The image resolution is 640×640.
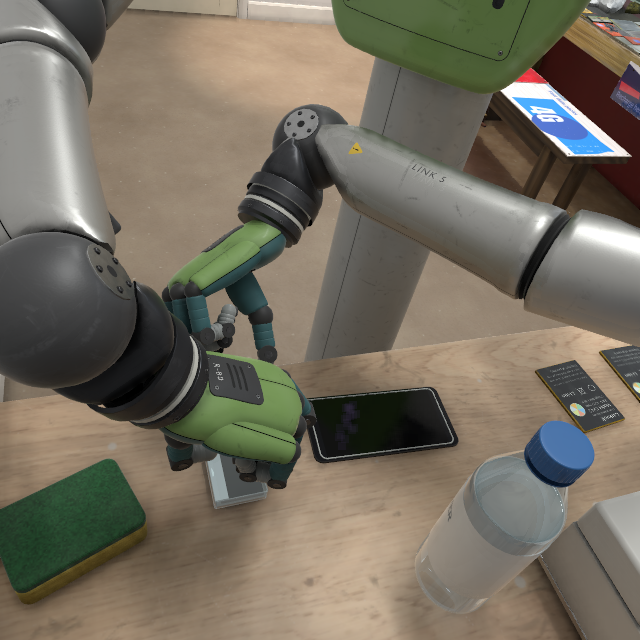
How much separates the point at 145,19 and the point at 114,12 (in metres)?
3.127

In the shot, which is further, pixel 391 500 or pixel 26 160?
pixel 391 500

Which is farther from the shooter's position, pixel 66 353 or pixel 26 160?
pixel 26 160

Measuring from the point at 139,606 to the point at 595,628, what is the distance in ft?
1.120

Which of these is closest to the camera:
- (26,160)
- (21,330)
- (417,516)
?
(21,330)

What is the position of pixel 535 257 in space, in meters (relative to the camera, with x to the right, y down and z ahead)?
(0.146, -0.042, 0.385)

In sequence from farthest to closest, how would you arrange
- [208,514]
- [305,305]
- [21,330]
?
[305,305]
[208,514]
[21,330]

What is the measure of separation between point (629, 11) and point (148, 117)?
6.820 feet

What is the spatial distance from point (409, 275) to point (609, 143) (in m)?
1.515

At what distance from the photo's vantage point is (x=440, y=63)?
567mm

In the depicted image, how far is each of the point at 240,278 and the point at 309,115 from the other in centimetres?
15.0

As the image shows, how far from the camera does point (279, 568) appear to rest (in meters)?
0.448

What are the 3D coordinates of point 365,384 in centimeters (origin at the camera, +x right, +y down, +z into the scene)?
(4.7, 6.7, 59.2)

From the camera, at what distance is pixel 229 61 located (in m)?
2.978

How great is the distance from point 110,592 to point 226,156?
2.123 m

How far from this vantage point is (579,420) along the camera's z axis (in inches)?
23.73

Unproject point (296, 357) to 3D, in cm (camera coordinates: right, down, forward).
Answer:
(-6.8, 10.9, 165.5)

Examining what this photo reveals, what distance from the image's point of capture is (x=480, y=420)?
58.5cm

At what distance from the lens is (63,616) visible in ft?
1.314

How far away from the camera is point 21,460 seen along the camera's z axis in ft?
1.553

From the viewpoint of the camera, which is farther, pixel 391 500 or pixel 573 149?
pixel 573 149

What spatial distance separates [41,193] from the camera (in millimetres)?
275

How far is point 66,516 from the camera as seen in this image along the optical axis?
417mm
